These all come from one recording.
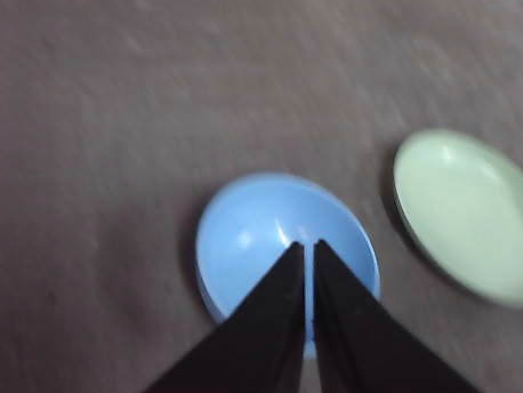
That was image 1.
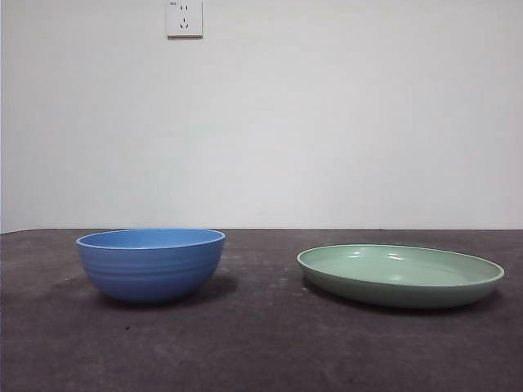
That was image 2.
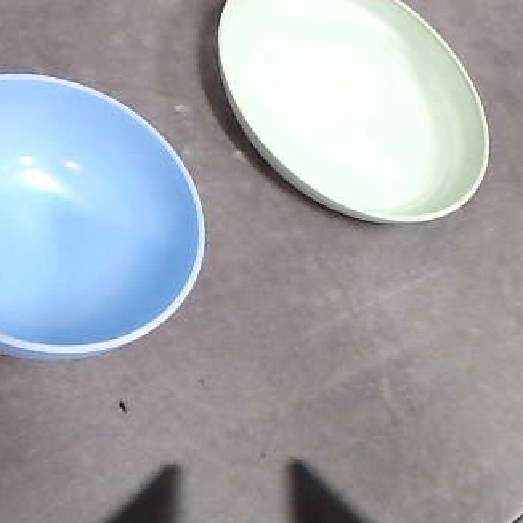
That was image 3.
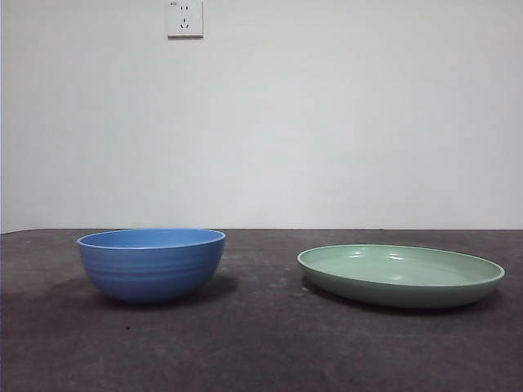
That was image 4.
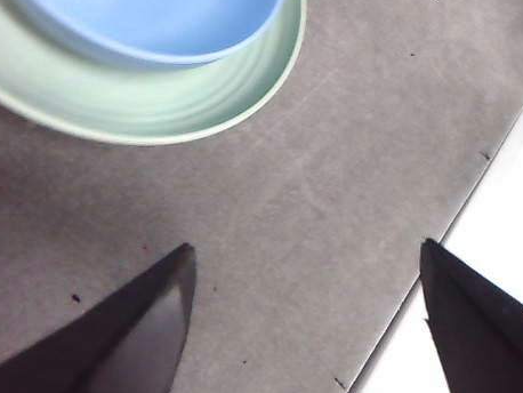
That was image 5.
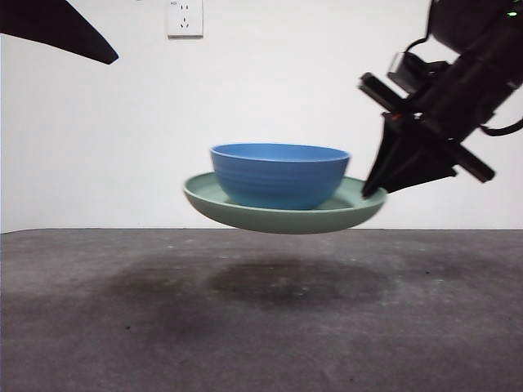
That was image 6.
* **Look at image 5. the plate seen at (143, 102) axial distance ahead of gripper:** 18.3 centimeters
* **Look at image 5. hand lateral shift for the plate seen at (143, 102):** Left by 9.7 centimeters
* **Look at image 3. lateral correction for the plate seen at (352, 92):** Right
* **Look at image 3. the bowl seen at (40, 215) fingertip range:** 26.1 centimeters
